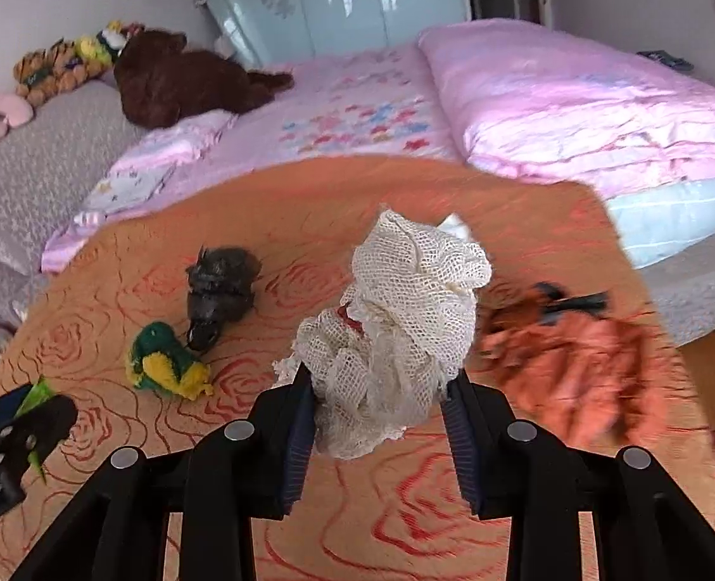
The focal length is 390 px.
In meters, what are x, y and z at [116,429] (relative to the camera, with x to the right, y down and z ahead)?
(-0.165, 0.097, 0.218)

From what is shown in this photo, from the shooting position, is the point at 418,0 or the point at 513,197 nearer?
the point at 513,197

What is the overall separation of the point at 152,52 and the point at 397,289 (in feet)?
5.405

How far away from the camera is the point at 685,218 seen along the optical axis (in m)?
0.580

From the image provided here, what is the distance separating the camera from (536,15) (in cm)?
269.0

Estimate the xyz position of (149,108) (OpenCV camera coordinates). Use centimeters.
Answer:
(-78.9, -65.9, 119.3)

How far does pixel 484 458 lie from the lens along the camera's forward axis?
0.073 metres

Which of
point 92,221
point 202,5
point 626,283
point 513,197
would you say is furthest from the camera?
point 202,5

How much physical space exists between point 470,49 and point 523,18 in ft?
9.592

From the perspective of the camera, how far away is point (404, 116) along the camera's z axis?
36.72 inches

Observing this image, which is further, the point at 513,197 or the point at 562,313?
the point at 513,197

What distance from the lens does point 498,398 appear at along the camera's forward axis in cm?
9.3

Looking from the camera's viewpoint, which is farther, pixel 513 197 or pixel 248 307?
pixel 513 197

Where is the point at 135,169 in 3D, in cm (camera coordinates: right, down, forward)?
(-70.1, -36.3, 103.9)

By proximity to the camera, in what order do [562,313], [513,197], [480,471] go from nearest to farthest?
1. [480,471]
2. [562,313]
3. [513,197]

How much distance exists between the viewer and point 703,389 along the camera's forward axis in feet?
2.095

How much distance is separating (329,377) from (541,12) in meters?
3.948

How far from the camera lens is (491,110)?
1.939ft

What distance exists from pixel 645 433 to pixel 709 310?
851 mm

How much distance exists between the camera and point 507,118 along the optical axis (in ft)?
1.876

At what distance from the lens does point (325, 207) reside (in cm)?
37.5

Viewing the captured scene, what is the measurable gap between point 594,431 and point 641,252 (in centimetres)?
67.8

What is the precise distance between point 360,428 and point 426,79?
4.377 feet
